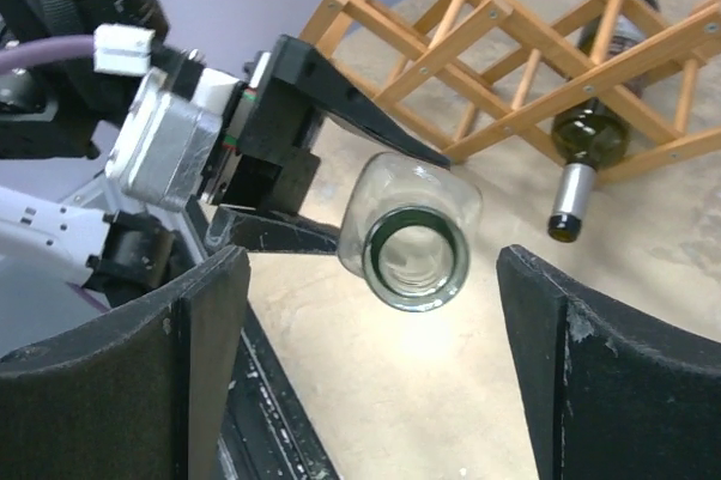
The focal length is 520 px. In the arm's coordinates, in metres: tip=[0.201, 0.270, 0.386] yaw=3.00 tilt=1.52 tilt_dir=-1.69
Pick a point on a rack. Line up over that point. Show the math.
Rack: at (606, 28)
Spot straight below the gripper: (373, 254)
Gap right in the picture ≈ 0.150 m
Gap up in the picture ≈ 0.311 m
Picture right, in the arm's axes = (cos(yaw), sin(yaw)) = (cos(3.00), sin(3.00)) = (-0.990, 0.141)
Picture up, in the arm's axes = (-sin(yaw), cos(yaw)) = (-0.141, -0.990)
Move = gap right × picture right + gap up × picture up = 0.150 × (-0.990, 0.141) + 0.311 × (-0.141, -0.990) = (-0.192, -0.287) m
Goal = tip + move = (0.201, 0.270) + (-0.192, -0.287) = (0.009, -0.017) m
Distance to move = √((-0.192)² + (-0.287)²) = 0.345 m
Lined up to begin with (within 0.02 m)? 0.345 ≥ 0.02, so no
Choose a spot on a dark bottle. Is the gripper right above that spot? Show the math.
Dark bottle: at (592, 133)
Spot straight below the gripper: (373, 254)
Gap right in the picture ≈ 0.127 m
Gap up in the picture ≈ 0.252 m
Picture right, in the arm's axes = (cos(yaw), sin(yaw)) = (cos(3.00), sin(3.00)) = (-0.990, 0.141)
Picture up, in the arm's axes = (-sin(yaw), cos(yaw)) = (-0.141, -0.990)
Move = gap right × picture right + gap up × picture up = 0.127 × (-0.990, 0.141) + 0.252 × (-0.141, -0.990) = (-0.161, -0.232) m
Goal = tip + move = (0.201, 0.270) + (-0.161, -0.232) = (0.040, 0.038) m
Distance to move = √((-0.161)² + (-0.232)²) = 0.282 m
Lined up (within 0.02 m)? 0.282 ≥ 0.02, so no
